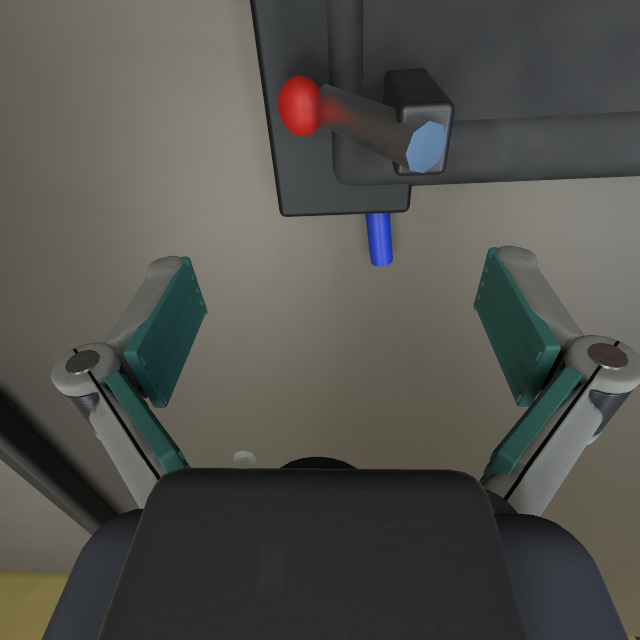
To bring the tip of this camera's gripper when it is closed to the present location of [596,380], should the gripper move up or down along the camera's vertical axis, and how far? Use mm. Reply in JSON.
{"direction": "down", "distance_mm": 26}

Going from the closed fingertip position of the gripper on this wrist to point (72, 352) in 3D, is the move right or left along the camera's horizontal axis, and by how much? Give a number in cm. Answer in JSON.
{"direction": "left", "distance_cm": 6.8}

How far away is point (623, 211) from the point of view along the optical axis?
259mm

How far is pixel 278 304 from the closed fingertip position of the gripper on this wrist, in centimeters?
19.2

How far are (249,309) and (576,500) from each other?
530 millimetres

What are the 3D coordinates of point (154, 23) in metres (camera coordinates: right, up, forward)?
(-0.084, 0.151, 0.200)

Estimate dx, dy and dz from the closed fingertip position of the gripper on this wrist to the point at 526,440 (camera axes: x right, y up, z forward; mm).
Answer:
(34, -37, -61)

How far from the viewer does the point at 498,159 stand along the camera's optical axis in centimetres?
21.0

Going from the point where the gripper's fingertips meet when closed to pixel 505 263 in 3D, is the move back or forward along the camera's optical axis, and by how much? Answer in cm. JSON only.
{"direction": "back", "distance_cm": 1.9}

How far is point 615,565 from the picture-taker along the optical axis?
709mm

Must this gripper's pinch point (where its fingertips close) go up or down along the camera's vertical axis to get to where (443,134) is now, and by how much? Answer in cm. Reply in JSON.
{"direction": "up", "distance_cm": 5.3}

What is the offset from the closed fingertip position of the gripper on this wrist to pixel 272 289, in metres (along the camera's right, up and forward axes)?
(-0.043, 0.011, 0.178)

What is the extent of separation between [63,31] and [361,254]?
0.689 feet

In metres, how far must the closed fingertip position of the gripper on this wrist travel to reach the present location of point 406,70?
0.112

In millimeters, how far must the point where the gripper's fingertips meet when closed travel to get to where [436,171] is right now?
60

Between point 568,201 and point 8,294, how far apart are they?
0.430 m

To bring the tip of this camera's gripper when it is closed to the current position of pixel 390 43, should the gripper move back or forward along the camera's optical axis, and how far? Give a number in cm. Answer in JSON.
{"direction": "forward", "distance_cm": 3.7}

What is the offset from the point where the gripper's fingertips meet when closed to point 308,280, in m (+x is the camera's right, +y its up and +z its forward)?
(-0.015, 0.017, 0.170)

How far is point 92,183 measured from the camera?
0.850 ft

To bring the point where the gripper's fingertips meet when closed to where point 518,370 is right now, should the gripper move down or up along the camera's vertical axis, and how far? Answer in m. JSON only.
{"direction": "down", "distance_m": 0.027}
